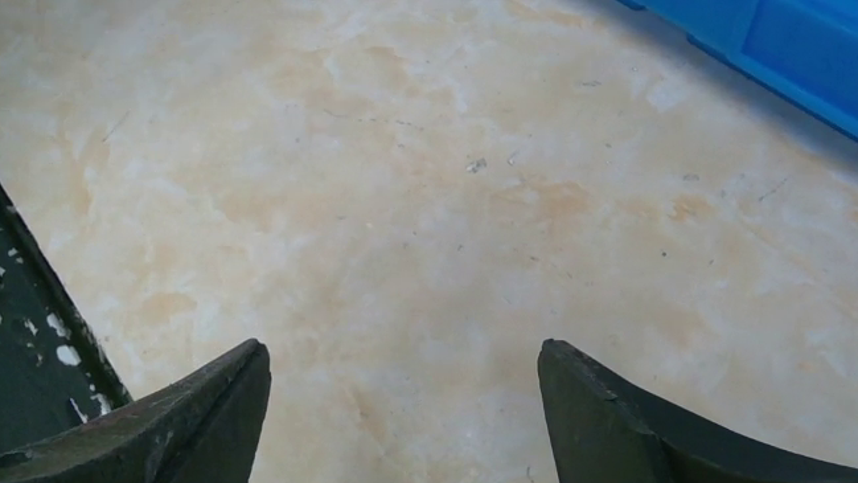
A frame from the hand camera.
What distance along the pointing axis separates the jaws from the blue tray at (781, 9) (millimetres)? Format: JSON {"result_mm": 112}
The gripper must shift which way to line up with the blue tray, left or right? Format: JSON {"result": "right"}
